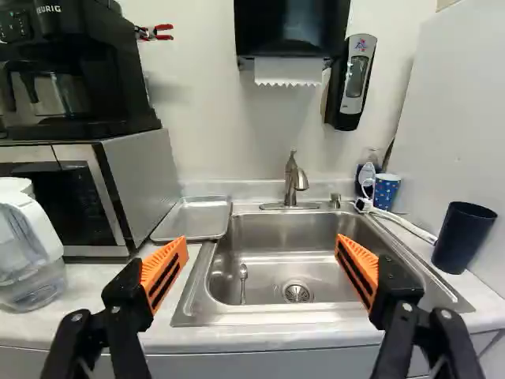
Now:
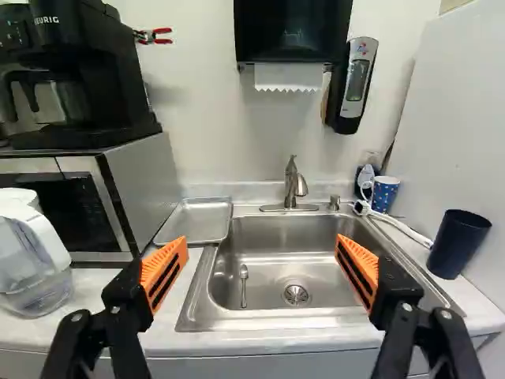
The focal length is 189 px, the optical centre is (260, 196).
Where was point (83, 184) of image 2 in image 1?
[79, 173]
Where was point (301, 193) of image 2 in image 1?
[301, 187]
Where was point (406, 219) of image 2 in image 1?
[409, 216]
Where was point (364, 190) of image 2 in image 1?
[366, 188]
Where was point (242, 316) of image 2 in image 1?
[241, 311]
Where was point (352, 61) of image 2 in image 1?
[351, 57]
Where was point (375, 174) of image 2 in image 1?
[376, 171]
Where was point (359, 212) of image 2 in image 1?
[361, 210]
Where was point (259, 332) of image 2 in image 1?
[259, 327]
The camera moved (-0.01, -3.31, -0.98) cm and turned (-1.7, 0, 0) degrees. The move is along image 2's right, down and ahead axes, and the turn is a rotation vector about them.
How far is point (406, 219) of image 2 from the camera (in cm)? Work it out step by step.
In image 1: (409, 216)
Lens distortion: small
Corrected for the turn = (409, 216) rotated by (1.7, 0, 0) degrees = (409, 210)
Shift in y = 210 - 219 = -9 px, too small to triangulate
Depth by eye ≈ 69.0 cm
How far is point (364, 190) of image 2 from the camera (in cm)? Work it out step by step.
In image 1: (366, 188)
Lens distortion: small
Corrected for the turn = (366, 188) rotated by (1.7, 0, 0) degrees = (366, 182)
Shift in y = 182 - 190 = -8 px, too small to triangulate
Depth by eye ≈ 81.6 cm
